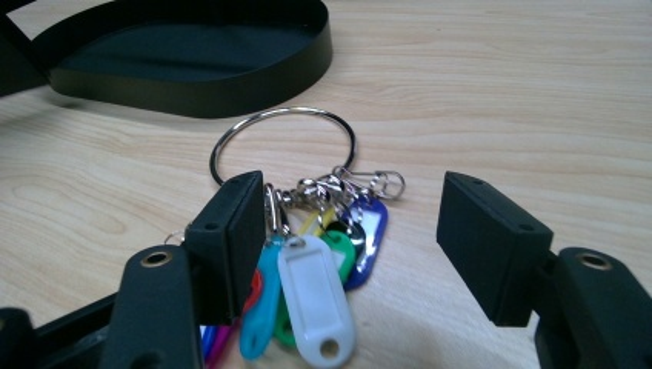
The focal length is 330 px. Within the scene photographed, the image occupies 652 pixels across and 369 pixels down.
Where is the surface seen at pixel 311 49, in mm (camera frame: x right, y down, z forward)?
(-9, -94, 231)

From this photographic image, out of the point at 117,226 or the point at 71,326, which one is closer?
the point at 71,326

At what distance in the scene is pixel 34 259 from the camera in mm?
171

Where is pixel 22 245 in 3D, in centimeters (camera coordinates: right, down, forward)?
(-16.3, 3.2, 17.9)

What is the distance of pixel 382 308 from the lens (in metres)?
0.131

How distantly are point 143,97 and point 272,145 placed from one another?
0.114 meters

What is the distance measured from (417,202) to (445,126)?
6.2cm

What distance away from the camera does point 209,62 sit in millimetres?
295

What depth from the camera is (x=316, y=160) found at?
19.3cm

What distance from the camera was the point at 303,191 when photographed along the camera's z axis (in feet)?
0.522

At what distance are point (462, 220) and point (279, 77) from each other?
0.172 meters

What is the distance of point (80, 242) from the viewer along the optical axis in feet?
0.573

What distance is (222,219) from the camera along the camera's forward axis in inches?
2.97

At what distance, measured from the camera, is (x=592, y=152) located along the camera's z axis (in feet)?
0.559

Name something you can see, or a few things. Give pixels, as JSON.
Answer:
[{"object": "steel ring", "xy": [283, 145]}]

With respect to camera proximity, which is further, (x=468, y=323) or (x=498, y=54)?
(x=498, y=54)

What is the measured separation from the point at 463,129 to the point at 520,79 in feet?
0.222

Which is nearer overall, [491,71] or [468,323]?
[468,323]
